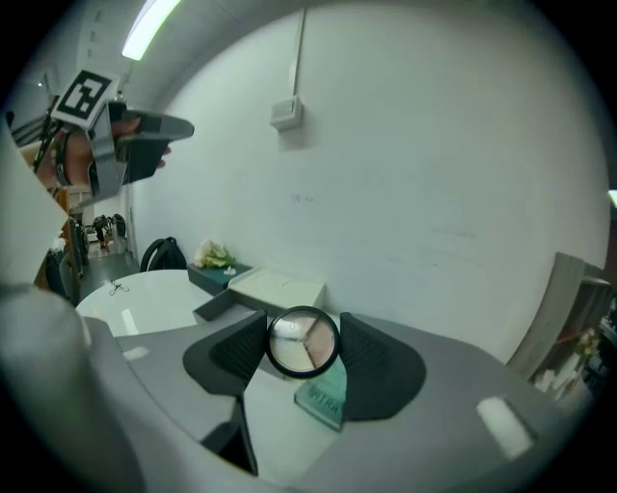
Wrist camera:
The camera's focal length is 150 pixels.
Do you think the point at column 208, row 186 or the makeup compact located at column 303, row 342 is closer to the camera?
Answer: The makeup compact located at column 303, row 342, I think.
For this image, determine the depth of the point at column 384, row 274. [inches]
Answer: Looks like 13.6 in.
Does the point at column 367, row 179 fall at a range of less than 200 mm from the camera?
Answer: No
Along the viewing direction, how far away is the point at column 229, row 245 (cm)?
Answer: Maybe 54.6 cm.
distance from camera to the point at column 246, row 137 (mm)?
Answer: It's roughly 442 mm from the lens.
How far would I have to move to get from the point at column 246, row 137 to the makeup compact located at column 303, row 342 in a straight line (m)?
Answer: 0.615 m
